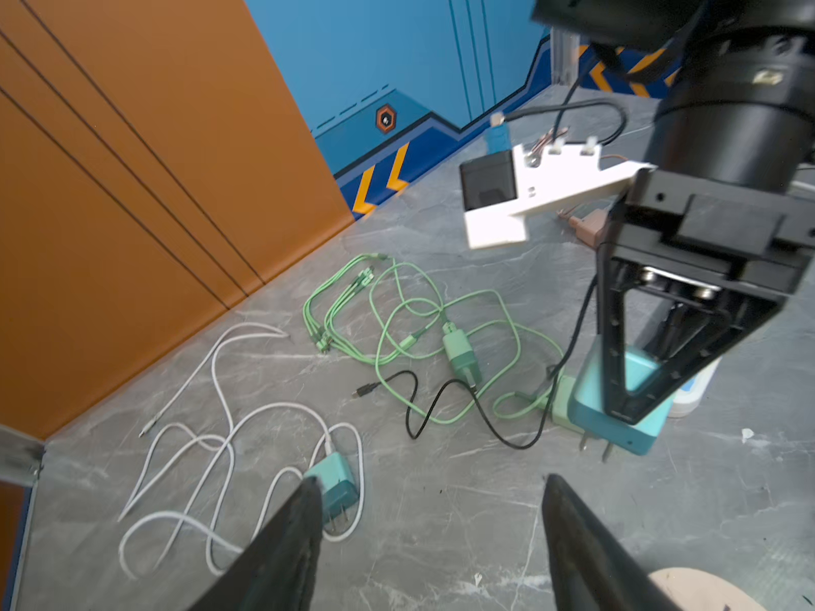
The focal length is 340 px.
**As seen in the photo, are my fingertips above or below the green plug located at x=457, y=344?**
The fingertips appear below the green plug located at x=457, y=344 in the photo.

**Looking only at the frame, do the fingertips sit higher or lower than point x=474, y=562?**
In the frame, the fingertips appear higher than point x=474, y=562.

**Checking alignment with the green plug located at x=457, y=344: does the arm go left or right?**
The green plug located at x=457, y=344 lies to the gripper's right.

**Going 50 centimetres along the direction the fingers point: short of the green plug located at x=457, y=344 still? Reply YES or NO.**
NO

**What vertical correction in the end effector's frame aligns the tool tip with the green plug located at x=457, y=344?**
The up/down offset of the green plug located at x=457, y=344 from the tool axis, in the gripper's frame, is 11.7 centimetres down.

